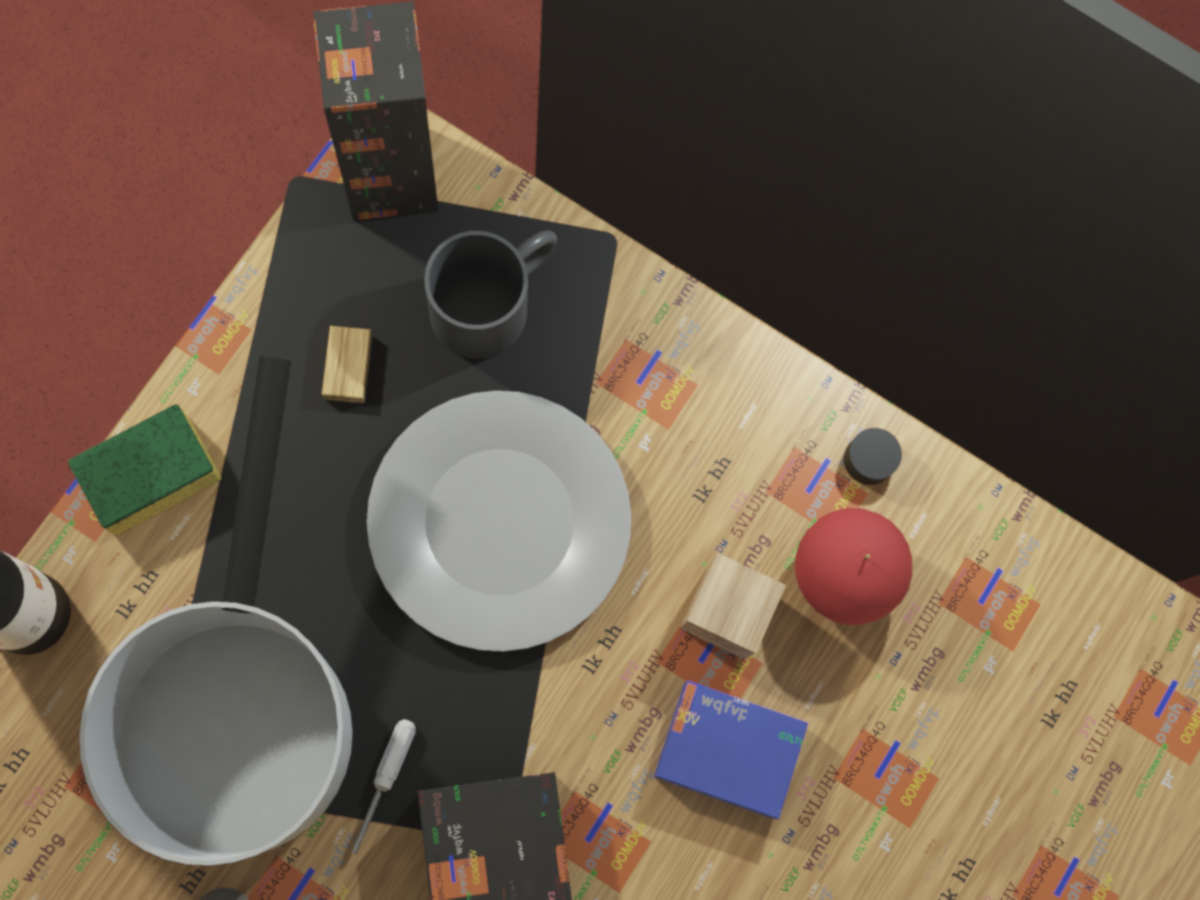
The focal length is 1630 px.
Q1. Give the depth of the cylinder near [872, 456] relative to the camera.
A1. 47.4 inches.

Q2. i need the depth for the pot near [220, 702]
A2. 45.6 inches.

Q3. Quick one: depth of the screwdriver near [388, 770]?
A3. 45.1 inches.

